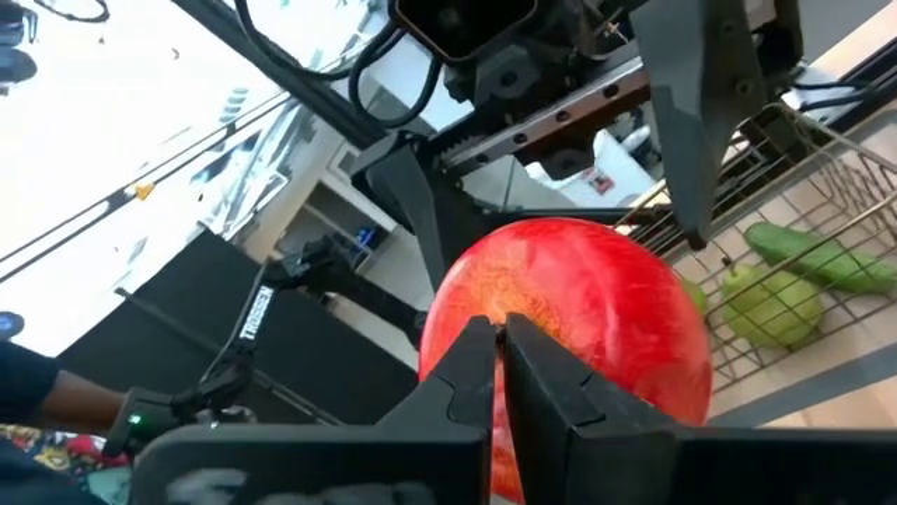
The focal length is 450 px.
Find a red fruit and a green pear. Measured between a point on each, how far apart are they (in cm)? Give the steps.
Red fruit: pixel (555, 268), depth ≈ 11.0 cm
Green pear: pixel (774, 314), depth ≈ 40.2 cm
Offset across the image ≈ 27.0 cm
Depth offset = 40.2 - 11.0 = 29.2 cm
Distance = √(offset across the image² + depth offset²) = √(27.0² + 29.2²) = 39.8 cm
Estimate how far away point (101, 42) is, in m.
2.546
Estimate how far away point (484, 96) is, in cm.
18.3
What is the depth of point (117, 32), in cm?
261.8
